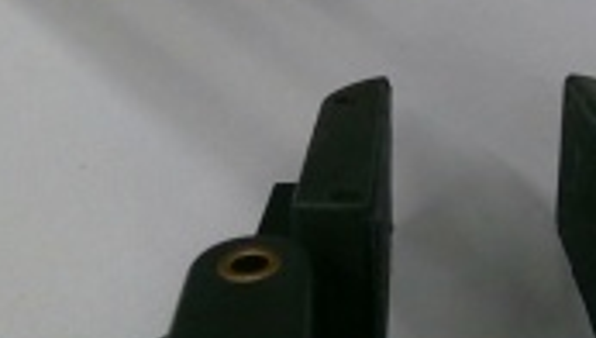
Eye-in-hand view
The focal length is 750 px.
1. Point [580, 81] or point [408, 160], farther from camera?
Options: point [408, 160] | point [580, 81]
point [408, 160]
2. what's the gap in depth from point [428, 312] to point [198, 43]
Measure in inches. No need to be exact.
1 inch.
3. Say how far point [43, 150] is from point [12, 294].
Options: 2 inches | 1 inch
1 inch
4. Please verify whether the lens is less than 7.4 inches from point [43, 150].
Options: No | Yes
Yes
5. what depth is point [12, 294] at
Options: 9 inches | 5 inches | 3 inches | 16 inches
5 inches
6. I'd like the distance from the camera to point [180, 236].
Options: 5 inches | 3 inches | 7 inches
5 inches
